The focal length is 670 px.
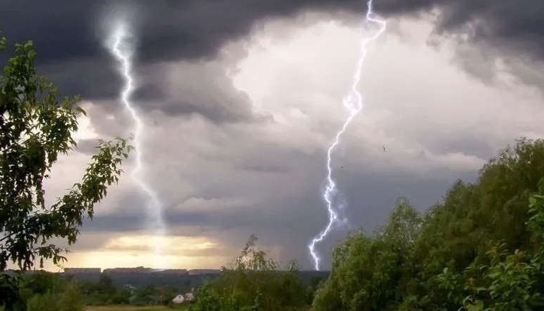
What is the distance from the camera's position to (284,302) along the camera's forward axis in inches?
2167

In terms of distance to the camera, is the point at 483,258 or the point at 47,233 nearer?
the point at 47,233

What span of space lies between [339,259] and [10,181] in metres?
45.1

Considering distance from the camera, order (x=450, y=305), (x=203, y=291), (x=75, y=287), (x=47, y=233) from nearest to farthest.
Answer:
(x=47, y=233) < (x=203, y=291) < (x=450, y=305) < (x=75, y=287)

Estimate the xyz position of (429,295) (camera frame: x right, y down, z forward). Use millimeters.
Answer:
(10848, 9626, 46638)

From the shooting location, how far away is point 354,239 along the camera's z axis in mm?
52659

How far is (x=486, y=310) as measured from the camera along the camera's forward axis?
8216 mm

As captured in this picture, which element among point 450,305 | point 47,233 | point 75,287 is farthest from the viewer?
point 75,287

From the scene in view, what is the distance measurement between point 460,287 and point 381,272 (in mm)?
39118

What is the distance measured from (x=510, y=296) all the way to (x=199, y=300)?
26295 millimetres

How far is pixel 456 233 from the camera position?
1728 inches

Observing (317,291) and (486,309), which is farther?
(317,291)

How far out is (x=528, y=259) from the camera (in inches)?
406

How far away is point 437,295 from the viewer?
46.8 meters

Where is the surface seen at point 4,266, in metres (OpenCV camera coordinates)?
(-3.93, 1.64, 9.87)

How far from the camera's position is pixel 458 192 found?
4839cm

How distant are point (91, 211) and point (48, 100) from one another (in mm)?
1929

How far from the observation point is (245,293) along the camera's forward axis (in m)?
47.0

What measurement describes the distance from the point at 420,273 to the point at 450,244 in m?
5.53

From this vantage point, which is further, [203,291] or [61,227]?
[203,291]

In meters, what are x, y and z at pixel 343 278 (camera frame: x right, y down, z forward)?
(5.31, 9.15, 50.10)

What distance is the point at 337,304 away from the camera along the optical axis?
50.5 m

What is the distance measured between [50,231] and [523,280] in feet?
21.6
